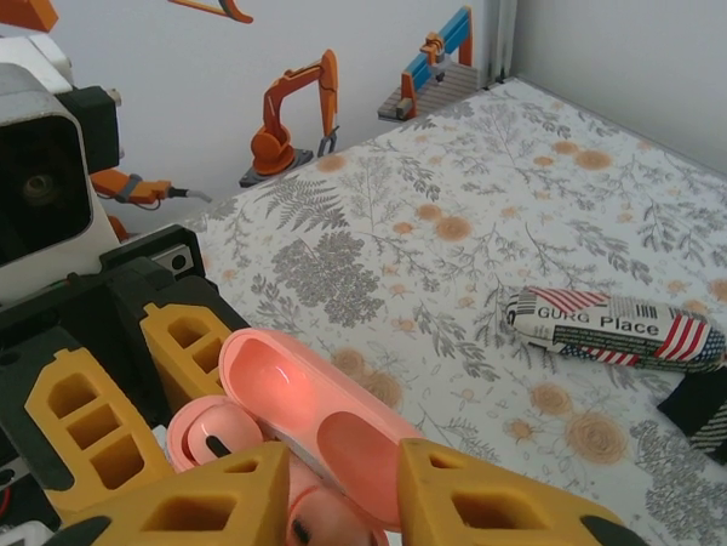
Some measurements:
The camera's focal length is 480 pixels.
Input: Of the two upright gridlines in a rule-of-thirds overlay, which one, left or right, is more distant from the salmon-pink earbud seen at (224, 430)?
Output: right
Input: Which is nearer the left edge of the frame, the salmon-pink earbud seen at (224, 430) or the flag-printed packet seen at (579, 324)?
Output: the salmon-pink earbud
